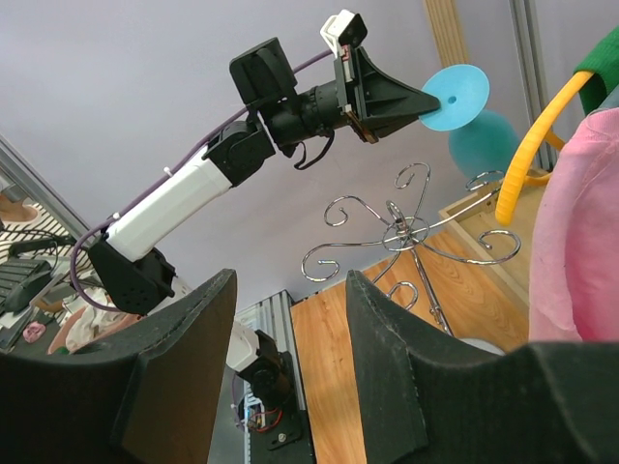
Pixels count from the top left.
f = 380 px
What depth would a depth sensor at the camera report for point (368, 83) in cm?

Close to 43.6 cm.

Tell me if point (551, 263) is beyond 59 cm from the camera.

nope

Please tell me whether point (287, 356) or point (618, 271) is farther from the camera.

Point (287, 356) is further away.

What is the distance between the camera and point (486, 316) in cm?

67.1 cm.

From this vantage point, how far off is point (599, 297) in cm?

Its depth is about 29.6 cm.

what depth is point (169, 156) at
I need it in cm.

About 78.8 cm.

